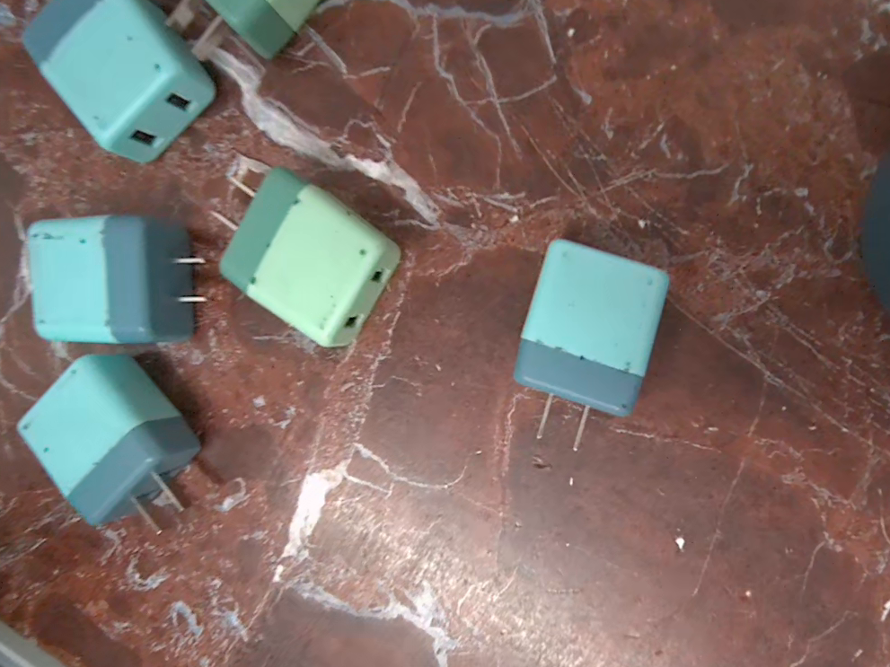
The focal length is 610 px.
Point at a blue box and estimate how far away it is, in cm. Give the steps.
Pixel: (118, 66)
Endpoints: (68, 106), (165, 20)
Apparent size = sqrt((165 - 68)^2 + (106 - 20)^2) = 130 px
Actual size: about 4.3 cm
Distance = focal length * actual size / apparent size = 610 * 4.3 / 130 = 20.2 cm
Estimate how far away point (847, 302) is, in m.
0.21
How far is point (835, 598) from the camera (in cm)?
21.7
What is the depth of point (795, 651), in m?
0.22
